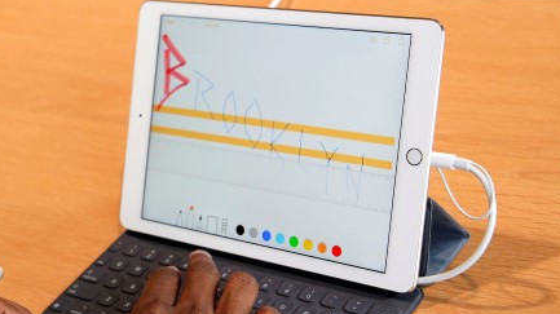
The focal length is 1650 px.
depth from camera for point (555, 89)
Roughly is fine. 1.3 m
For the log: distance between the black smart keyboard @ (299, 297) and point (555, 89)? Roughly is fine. 0.3 m
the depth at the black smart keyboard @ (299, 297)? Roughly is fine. 1.2 m
